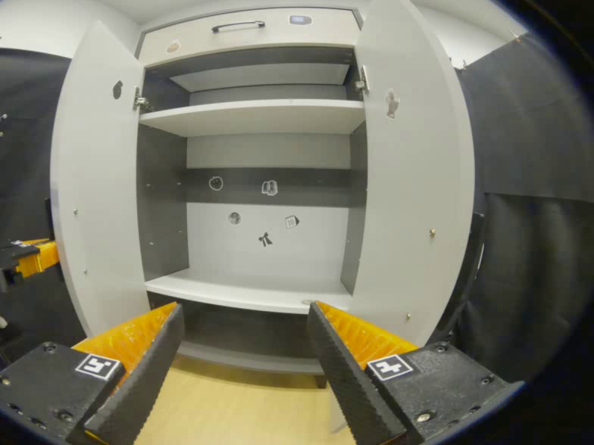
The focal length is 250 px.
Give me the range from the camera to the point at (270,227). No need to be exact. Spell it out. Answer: Sixty-eight centimetres.
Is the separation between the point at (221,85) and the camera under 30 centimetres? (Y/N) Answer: N.
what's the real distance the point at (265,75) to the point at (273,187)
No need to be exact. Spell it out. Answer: Thirty-five centimetres.
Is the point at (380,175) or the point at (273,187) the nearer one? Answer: The point at (380,175).
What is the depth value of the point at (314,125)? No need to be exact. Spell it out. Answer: Fifty-three centimetres.
